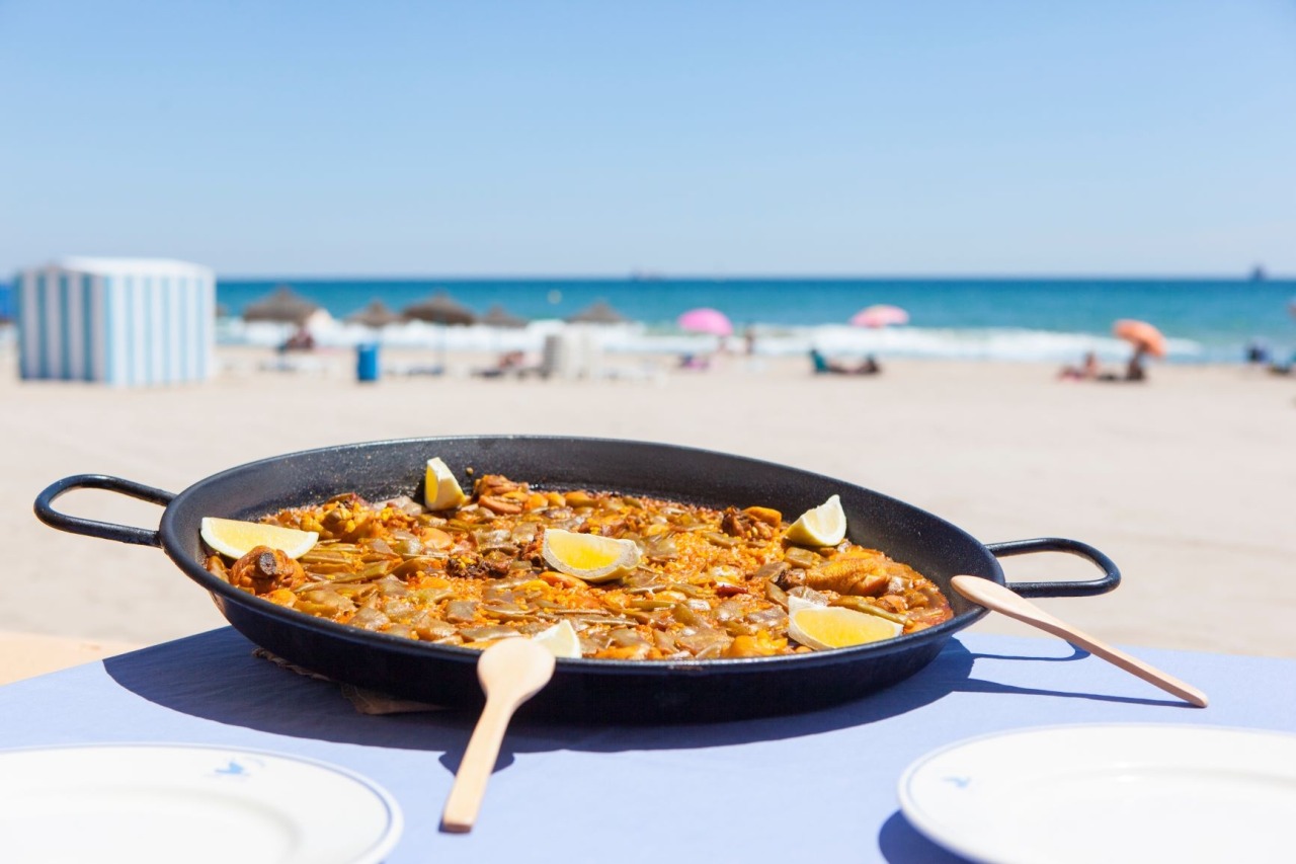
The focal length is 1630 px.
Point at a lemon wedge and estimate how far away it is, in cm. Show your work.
Pixel: (834, 625)
Edges: (788, 620), (899, 633)
Size in the image = sqrt((899 - 788)**2 + (633 - 620)**2) = 112 px
Actual size ~ 6.0 cm
Distance = focal length * actual size / size in the image = 1630 * 6.0 / 112 = 87.3 cm
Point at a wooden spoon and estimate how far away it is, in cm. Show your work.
Pixel: (1069, 633)
Edges: (953, 578), (1204, 701)
Size in the image = sqrt((1204 - 953)**2 + (701 - 578)**2) = 280 px
Actual size ~ 14.9 cm
Distance = focal length * actual size / size in the image = 1630 * 14.9 / 280 = 86.7 cm
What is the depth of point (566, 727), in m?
0.82
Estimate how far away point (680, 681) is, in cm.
77.9
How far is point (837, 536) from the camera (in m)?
1.10
